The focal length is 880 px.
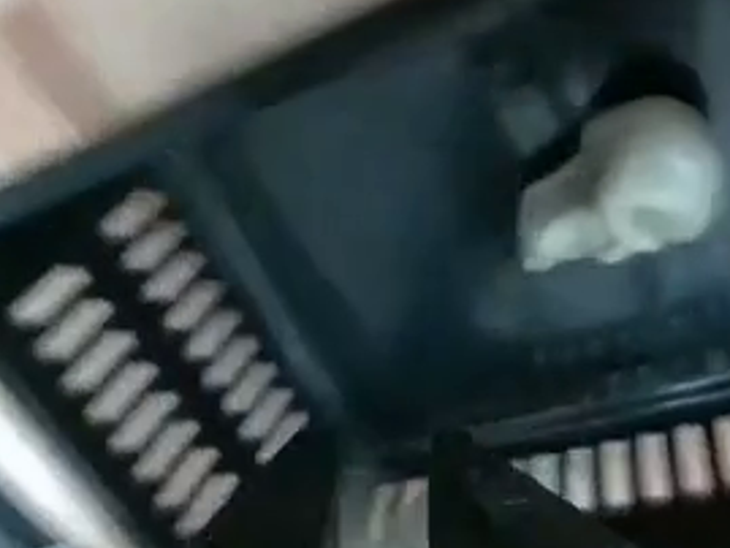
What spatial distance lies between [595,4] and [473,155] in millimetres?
30

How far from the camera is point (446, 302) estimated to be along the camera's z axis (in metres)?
0.17

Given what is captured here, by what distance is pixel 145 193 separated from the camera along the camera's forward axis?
15.6cm

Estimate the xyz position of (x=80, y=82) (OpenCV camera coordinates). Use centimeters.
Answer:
(-5.2, -3.5, 16.2)

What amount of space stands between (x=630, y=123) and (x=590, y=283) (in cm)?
3.6

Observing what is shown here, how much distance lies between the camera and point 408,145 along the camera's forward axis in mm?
151

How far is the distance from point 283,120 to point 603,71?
0.05m

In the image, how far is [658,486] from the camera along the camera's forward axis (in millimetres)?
159

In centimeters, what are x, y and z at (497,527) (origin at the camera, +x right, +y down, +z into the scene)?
(1.2, 2.3, 7.9)

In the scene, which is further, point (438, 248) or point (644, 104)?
point (438, 248)

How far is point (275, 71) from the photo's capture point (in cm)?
9.3

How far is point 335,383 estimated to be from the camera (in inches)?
7.15

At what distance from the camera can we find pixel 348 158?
0.15 metres

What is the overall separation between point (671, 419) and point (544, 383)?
0.02m

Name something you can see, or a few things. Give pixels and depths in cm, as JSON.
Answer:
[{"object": "black tray", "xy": [104, 291], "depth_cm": 14.5}]

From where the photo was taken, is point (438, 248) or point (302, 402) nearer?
point (438, 248)

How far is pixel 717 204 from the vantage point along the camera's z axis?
0.428 feet

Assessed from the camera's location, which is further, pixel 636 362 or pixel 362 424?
pixel 362 424
